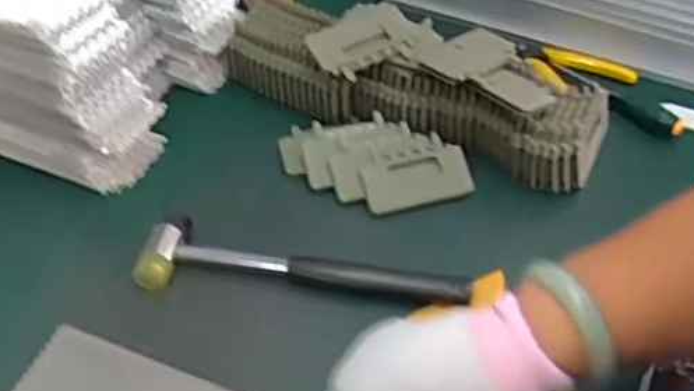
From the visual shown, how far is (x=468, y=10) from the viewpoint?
78.2cm

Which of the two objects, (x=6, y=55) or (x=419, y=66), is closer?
(x=6, y=55)

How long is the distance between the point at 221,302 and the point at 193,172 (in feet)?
0.425

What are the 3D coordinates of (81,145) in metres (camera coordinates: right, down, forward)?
(-0.197, -0.037, 0.607)

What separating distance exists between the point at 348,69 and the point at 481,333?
296 mm

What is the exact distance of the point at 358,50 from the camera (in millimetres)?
641

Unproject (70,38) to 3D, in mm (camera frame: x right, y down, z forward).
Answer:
(-185, -106, 550)

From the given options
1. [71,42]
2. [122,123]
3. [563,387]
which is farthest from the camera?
[122,123]

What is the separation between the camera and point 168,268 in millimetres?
561

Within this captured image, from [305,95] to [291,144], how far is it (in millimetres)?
54

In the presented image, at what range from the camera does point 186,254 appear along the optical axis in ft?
1.893

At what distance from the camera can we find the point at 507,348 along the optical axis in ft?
1.297

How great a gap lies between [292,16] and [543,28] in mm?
247

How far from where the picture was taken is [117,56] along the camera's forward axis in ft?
1.942

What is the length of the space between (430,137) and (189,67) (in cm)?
22.7

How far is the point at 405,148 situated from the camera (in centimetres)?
63.2

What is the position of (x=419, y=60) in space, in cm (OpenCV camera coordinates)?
(6.0, -11.1, 64.2)

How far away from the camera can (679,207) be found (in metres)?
0.402

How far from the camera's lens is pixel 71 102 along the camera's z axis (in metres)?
0.574

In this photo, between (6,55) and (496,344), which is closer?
(496,344)

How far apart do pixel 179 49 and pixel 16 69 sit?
155 mm

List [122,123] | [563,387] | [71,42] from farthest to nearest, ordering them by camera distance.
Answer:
[122,123] → [71,42] → [563,387]
